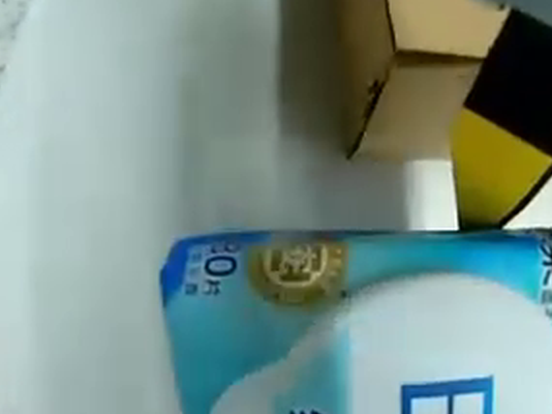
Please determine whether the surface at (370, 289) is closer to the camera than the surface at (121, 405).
yes
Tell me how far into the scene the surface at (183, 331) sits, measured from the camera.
2.8 in
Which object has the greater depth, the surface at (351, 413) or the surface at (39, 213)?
the surface at (39, 213)
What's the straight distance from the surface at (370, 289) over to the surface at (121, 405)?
6.9 in
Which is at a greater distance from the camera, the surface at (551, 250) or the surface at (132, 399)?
the surface at (132, 399)
